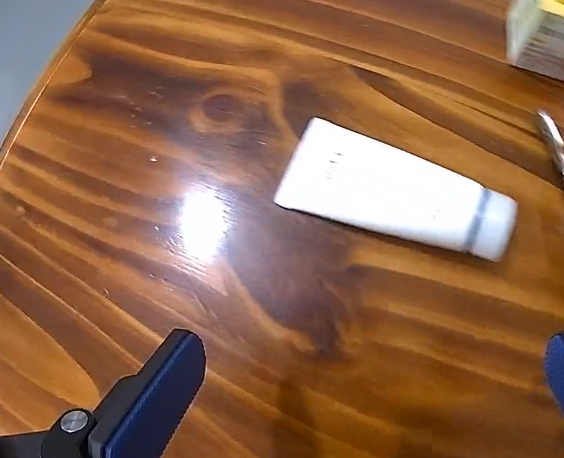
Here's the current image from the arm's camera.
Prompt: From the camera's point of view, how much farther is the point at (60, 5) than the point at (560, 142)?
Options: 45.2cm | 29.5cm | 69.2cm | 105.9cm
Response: 105.9cm

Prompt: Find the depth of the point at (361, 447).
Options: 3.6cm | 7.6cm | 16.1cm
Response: 16.1cm

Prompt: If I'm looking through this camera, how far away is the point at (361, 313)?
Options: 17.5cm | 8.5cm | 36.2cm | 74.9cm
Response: 17.5cm

